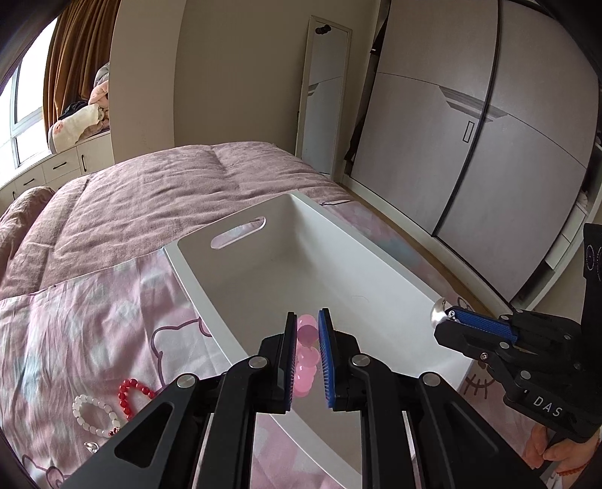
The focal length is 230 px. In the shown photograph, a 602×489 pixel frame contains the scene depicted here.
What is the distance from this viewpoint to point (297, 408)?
0.21 metres

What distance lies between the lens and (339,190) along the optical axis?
0.51 metres

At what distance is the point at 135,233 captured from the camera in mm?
350

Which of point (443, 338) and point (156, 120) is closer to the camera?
point (443, 338)

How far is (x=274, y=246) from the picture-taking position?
0.33 m

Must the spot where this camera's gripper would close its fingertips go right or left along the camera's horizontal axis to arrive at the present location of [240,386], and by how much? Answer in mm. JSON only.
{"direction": "left", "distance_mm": 21}

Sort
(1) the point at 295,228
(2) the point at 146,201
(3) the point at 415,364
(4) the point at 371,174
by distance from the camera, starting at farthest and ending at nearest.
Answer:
(4) the point at 371,174 > (2) the point at 146,201 > (1) the point at 295,228 > (3) the point at 415,364

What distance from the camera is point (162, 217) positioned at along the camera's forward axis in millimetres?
387

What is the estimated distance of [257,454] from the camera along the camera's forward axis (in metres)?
0.16

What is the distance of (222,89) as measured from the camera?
3.352 ft

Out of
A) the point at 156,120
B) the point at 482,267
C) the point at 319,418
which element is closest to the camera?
the point at 319,418

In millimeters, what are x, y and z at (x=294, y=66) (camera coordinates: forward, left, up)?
(1123, 63, 1264)

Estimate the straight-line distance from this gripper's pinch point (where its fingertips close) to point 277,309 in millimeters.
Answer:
164

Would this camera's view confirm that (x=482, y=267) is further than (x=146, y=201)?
Yes

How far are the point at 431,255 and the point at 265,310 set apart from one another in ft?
4.88

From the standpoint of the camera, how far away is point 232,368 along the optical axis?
75 millimetres

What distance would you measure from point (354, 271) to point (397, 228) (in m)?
1.50

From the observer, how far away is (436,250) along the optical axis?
55.45 inches

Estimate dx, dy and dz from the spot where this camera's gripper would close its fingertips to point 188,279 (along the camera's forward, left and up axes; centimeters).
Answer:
(5.9, 10.3, 1.7)

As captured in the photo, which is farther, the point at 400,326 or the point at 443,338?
the point at 400,326

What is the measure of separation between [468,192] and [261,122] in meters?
1.38

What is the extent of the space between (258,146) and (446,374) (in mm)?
825

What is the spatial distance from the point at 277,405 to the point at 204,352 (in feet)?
0.67

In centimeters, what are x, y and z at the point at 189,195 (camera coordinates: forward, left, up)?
(45.5, 25.4, 14.3)

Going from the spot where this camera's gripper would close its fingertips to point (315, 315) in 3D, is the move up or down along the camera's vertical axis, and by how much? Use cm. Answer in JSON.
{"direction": "down", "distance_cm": 3.6}

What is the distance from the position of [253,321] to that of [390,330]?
16.7cm

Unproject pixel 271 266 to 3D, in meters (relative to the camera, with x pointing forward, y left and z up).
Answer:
(0.336, 0.047, -0.009)
